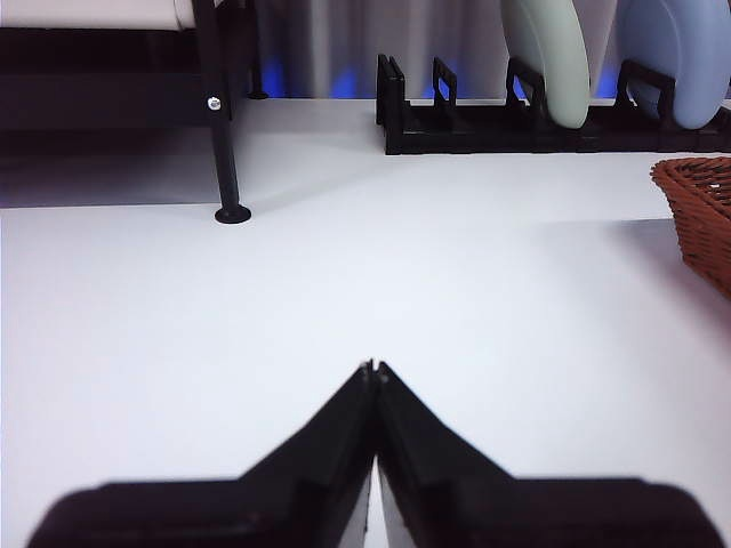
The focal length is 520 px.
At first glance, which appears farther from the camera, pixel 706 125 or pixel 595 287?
pixel 706 125

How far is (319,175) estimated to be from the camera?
19.81 inches

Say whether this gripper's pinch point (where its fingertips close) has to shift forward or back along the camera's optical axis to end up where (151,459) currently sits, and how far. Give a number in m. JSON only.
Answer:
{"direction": "forward", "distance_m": 0.098}

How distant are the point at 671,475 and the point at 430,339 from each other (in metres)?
0.13

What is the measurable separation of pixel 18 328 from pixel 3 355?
23mm

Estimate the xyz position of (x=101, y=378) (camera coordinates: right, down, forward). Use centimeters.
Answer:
(-14.1, 5.4, 27.0)

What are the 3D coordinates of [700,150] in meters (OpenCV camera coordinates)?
(0.368, -0.141, 0.587)

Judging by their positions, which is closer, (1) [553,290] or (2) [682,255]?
(1) [553,290]

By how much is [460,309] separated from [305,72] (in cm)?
51.4

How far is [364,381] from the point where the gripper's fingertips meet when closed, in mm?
18

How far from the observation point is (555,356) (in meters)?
0.29

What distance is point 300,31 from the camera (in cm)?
68.8

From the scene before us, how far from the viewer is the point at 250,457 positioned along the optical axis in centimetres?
23.3

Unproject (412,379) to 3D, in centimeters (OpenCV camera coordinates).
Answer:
(2.1, 5.6, 27.6)

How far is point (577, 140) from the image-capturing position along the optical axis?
0.57 m

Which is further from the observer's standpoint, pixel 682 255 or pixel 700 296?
pixel 682 255

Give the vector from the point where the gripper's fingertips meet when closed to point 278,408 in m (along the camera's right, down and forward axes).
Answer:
(-0.047, 0.039, 0.123)

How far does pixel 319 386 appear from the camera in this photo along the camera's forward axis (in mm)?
269

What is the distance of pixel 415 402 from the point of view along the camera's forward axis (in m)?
0.10

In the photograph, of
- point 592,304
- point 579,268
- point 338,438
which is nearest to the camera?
point 338,438

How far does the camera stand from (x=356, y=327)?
31.0 centimetres

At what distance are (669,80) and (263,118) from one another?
46.2cm

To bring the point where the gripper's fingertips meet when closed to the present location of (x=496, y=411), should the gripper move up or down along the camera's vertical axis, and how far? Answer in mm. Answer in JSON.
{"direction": "down", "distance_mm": 42}

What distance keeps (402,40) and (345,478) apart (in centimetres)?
72.2

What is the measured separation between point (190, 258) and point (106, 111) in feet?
0.36

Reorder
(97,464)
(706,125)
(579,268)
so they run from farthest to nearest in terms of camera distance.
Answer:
1. (706,125)
2. (579,268)
3. (97,464)

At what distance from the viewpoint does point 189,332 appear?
0.30m
